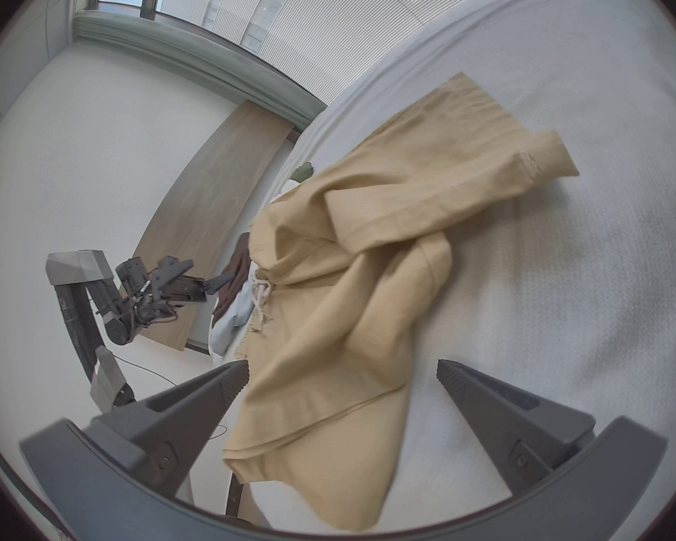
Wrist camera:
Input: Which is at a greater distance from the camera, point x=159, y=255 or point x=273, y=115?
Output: point x=273, y=115
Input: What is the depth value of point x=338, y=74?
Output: 87.0 cm
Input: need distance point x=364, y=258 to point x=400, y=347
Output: 5.3 cm
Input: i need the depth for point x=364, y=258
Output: 11.3 cm
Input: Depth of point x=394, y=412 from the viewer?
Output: 10.4 cm
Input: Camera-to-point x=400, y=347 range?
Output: 10.2 cm
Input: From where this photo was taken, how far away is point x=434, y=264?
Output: 9.1 cm
